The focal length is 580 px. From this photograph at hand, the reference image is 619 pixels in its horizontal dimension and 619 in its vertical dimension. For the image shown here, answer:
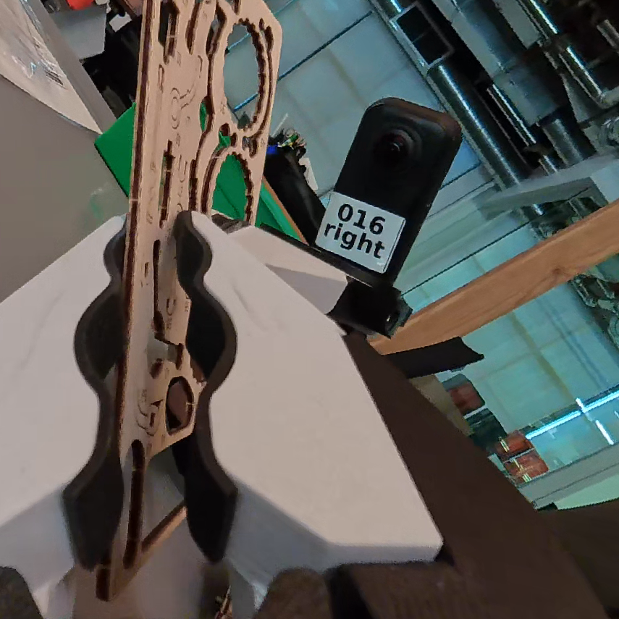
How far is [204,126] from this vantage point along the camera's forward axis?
171mm

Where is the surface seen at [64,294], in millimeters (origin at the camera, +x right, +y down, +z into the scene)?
(-43, -3, 95)

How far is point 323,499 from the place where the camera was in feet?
0.241

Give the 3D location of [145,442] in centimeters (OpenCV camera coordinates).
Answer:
(-3.9, 3.0, 13.0)

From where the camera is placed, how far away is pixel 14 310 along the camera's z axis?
90 millimetres

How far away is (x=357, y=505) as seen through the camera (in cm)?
7.4

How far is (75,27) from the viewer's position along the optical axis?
282.1 centimetres

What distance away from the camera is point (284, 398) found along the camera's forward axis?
0.085 metres

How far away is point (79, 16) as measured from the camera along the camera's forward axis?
283.5cm

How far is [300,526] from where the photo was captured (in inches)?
2.73

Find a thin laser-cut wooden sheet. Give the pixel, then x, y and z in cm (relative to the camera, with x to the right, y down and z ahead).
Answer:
[203, 61], at (-2.9, -6.6, 14.9)
